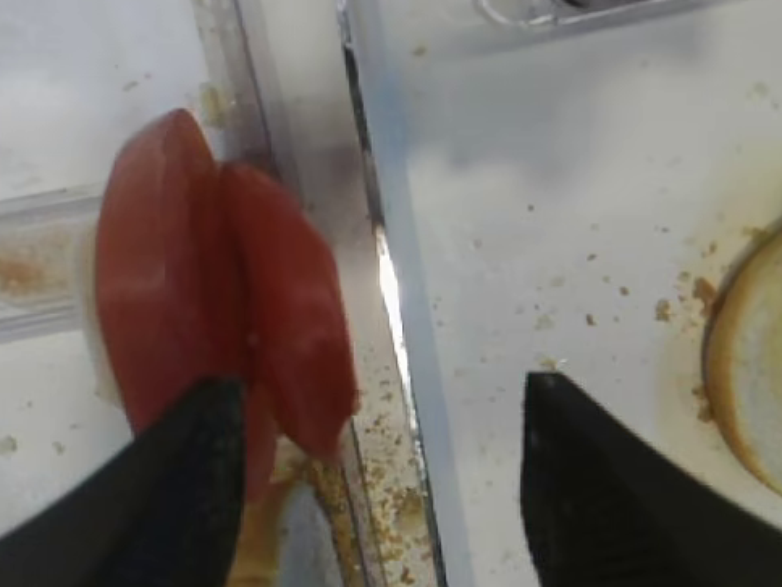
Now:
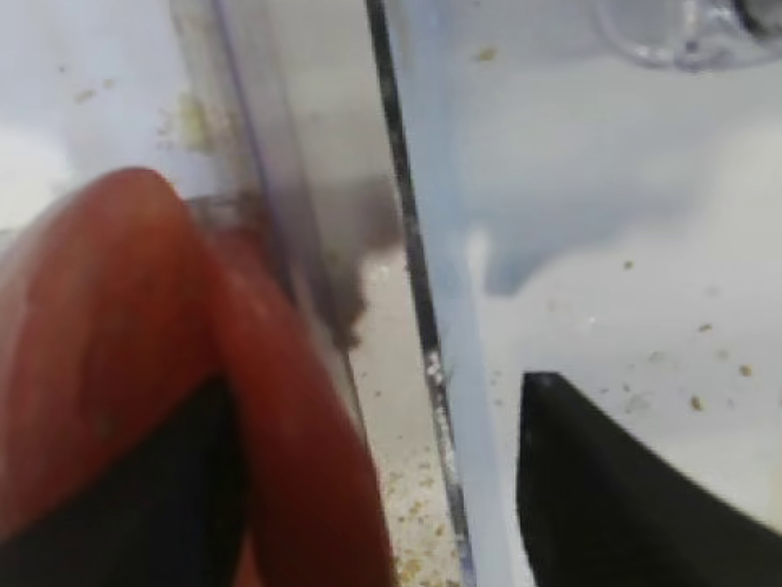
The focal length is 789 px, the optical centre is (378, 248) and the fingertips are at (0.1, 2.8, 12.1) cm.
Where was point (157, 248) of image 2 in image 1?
[206, 164]
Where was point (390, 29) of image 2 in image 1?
[351, 28]
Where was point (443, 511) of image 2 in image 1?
[401, 424]
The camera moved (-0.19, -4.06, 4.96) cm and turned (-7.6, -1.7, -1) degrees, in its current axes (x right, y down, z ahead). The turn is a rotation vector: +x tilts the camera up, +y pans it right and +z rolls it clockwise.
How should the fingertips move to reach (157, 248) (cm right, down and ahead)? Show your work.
In image 1: (206, 164)
Lens distortion: small
Corrected for the turn = (206, 164) rotated by (7.6, 1.7, 1) degrees = (229, 54)
Disparity in y = 54 − 248 = -194 px
Pixels from centre = 54 − 248 = -194 px
Depth = (focal length × move down − pixels from centre × move ahead) / disparity = (789 × (-4.06) − (-194) × 4.96) / (-194) = (-3203.34 − (-962.24)) / (-194) = -2241.1 / (-194) = 11.6 cm
Right of the camera = (x − centre x) × depth / focal length = (157 − 378) × 11.6 / 789 = -3.2 cm
Down from the camera = (y − centre y) × depth / focal length = (248 − 248) × 11.6 / 789 = 0.0 cm
From the fingertips = (right, down, depth) − fingertips = (-3.2, 0.0, 11.6) − (0.1, 2.8, 12.1) = (-3.3, -2.8, -0.5) cm
Is that point where the fingertips would close? no
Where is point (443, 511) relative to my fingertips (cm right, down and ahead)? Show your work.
In image 1: (401, 424)
Lens distortion: small
Corrected for the turn = (401, 424) rotated by (7.6, 1.7, 1) degrees = (422, 317)
Disparity in y = 317 − 511 = -194 px
Pixels from centre = 317 − 248 = 69 px
Depth = (focal length × move down − pixels from centre × move ahead) / disparity = (789 × (-4.06) − 69 × 4.96) / (-194) = (-3203.34 − 342.24) / (-194) = -3545.58 / (-194) = 18.3 cm
Right of the camera = (x − centre x) × depth / focal length = (443 − 378) × 18.3 / 789 = 1.5 cm
Down from the camera = (y − centre y) × depth / focal length = (511 − 248) × 18.3 / 789 = 6.1 cm
From the fingertips = (right, down, depth) − fingertips = (1.5, 6.1, 18.3) − (0.1, 2.8, 12.1) = (1.4, 3.3, 6.2) cm
Is that point where the fingertips would close? no
